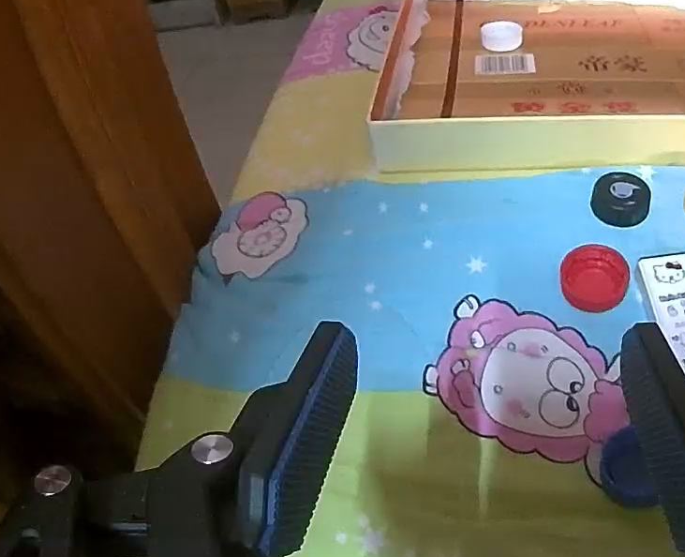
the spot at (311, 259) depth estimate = 0.29 meters
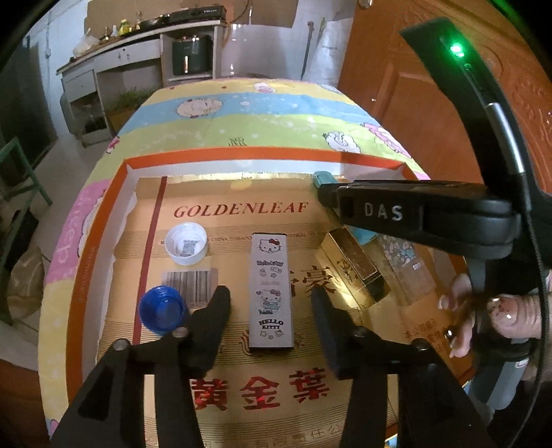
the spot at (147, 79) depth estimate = 1.04 meters
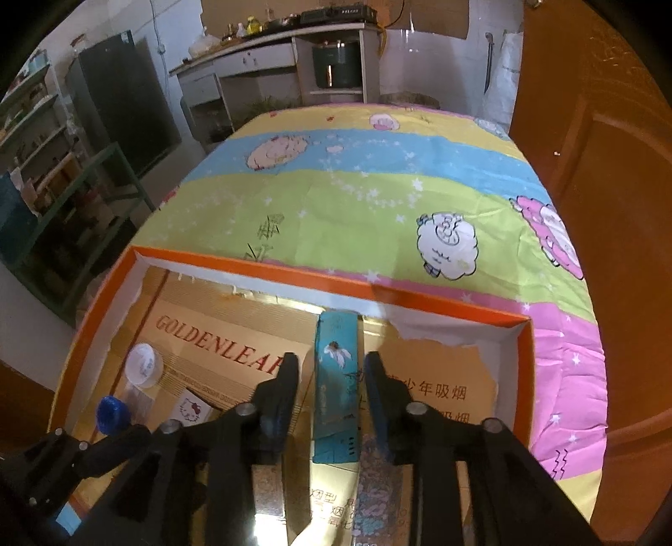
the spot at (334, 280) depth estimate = 0.13 meters
